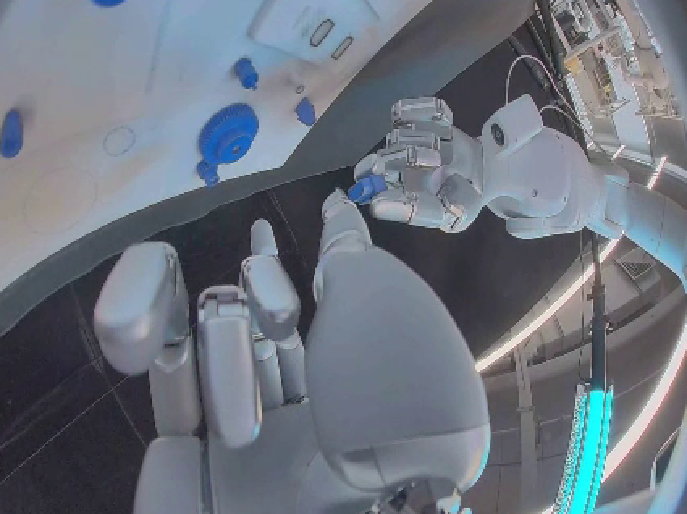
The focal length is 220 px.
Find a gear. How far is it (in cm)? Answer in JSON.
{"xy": [228, 134], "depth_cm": 16.8}
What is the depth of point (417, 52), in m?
0.247
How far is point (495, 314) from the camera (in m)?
0.921
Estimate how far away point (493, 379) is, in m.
2.095
